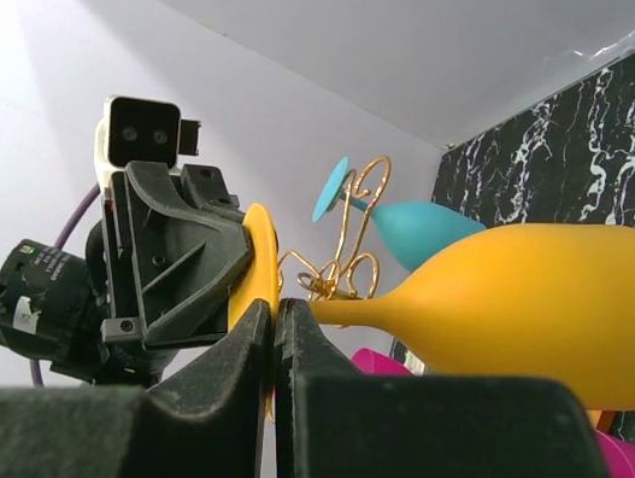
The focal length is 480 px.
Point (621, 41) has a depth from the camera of 671 millimeters.
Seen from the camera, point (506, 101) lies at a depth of 856 millimeters.
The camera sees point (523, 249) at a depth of 178 millimeters.
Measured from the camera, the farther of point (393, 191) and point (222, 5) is point (393, 191).
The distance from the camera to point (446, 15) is 734 millimeters.
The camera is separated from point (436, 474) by 30 millimeters.
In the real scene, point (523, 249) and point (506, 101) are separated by 767 millimeters, point to point.
